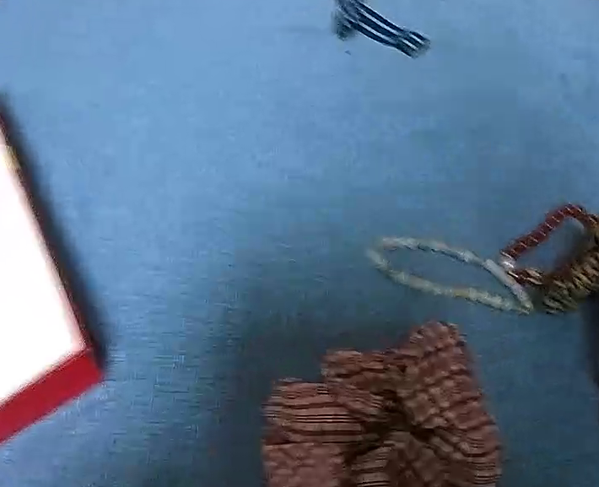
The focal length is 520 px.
The depth of the surface at column 82, row 128 is 309 mm.
The image puts the surface at column 261, row 225 at a depth of 254 mm.
The surface at column 217, row 22 is farther from the camera than the surface at column 177, row 252 by 144 mm.
The camera sees the surface at column 453, row 318 at a depth of 222 mm.
Relative to the camera, the surface at column 394, row 410 sits at a depth of 169 mm.
The surface at column 259, row 286 has a depth from the camera of 231 mm.
